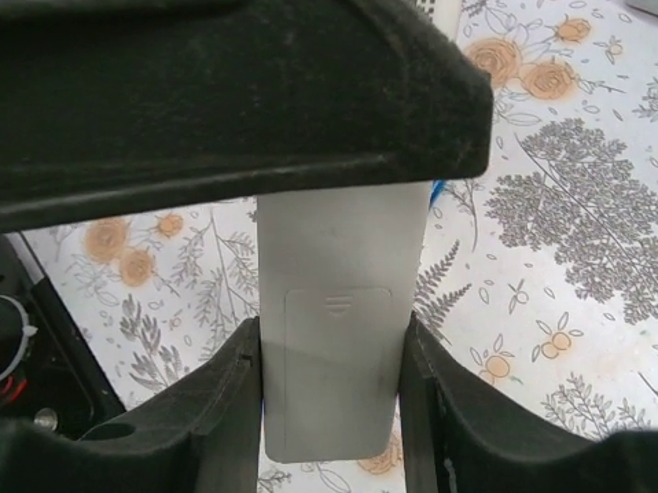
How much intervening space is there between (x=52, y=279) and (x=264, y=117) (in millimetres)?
405

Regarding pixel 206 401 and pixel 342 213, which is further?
pixel 342 213

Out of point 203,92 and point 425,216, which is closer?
point 203,92

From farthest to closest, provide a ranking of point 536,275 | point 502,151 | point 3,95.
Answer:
point 502,151 > point 536,275 > point 3,95

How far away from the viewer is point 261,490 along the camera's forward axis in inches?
12.36

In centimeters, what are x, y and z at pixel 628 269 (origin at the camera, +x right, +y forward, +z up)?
(16.4, 28.9, -1.3)

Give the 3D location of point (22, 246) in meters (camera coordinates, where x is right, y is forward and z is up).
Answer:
(-0.248, 0.439, 0.000)

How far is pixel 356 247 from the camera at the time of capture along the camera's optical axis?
113mm

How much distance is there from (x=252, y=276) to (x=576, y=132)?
223 mm

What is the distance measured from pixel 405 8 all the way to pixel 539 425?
60mm

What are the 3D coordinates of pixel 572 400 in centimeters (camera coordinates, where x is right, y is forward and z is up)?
(12.8, 27.8, -8.1)

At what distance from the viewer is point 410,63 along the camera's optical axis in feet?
0.218

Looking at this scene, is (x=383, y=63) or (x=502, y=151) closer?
(x=383, y=63)

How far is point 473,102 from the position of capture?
0.224 feet

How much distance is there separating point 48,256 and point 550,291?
1.204 ft

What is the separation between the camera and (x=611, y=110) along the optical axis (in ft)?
1.052

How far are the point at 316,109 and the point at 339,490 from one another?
279 mm

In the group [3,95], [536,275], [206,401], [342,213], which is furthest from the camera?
[536,275]

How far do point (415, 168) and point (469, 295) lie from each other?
0.254 m

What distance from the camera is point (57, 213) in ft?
0.219

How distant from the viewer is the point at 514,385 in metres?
0.289

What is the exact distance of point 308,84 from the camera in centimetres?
6.7

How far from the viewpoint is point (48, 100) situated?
6.6 cm
